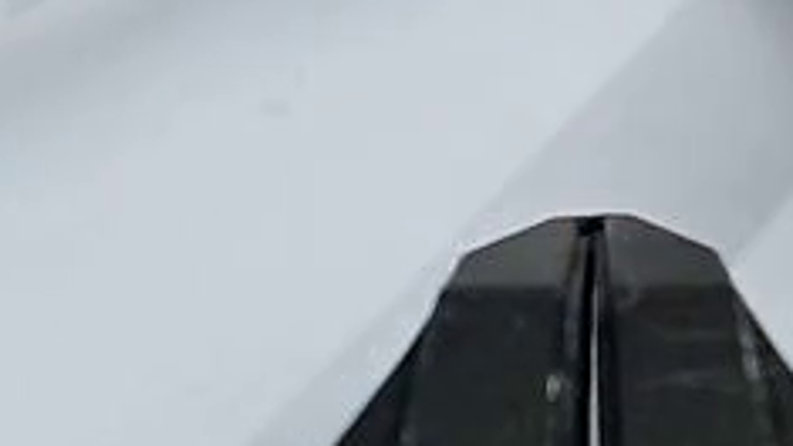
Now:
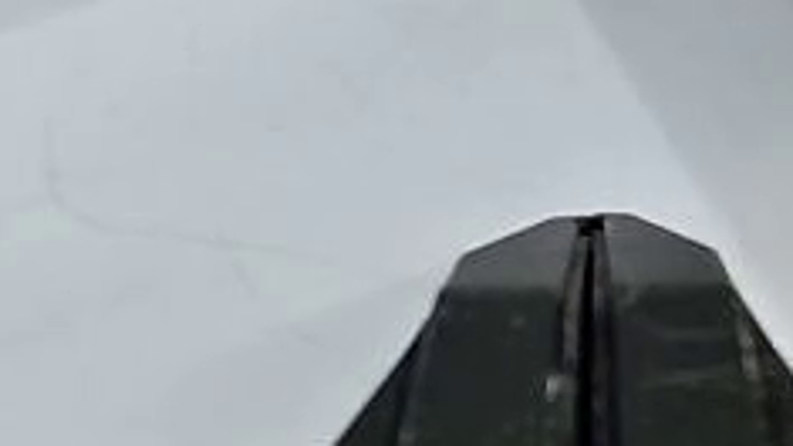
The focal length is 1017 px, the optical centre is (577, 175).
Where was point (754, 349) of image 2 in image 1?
on the gripper
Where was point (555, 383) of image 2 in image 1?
on the gripper
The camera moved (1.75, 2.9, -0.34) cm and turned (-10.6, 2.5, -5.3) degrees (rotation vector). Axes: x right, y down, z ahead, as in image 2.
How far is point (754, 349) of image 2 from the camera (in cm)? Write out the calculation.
Match in image 1: it moves with the camera, so can't triangulate
Depth ≈ 7.0 cm
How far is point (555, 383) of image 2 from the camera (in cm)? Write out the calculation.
Match in image 1: it moves with the camera, so can't triangulate
Depth ≈ 6.7 cm
